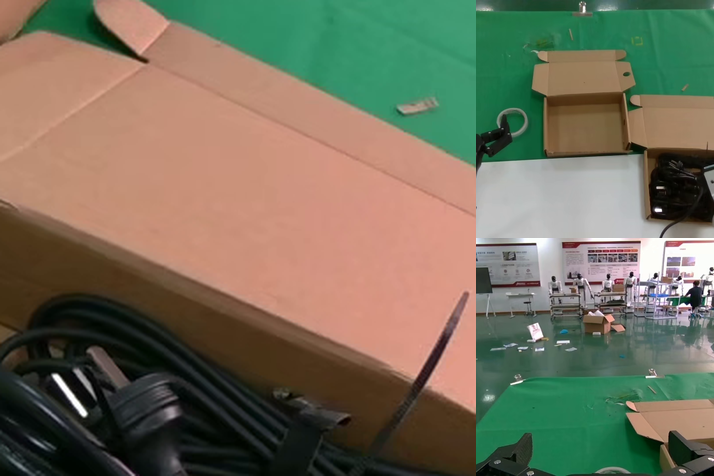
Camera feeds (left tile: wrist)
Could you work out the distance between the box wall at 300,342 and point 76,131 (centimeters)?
About 12.5 cm.

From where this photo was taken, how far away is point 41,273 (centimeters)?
The camera is 23.9 cm from point 41,273.

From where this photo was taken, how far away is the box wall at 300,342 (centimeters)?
Its depth is about 23.0 cm.

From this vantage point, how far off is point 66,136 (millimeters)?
277 mm from the camera.

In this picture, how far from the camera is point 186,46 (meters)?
Maybe 0.395 m.

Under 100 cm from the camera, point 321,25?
yes

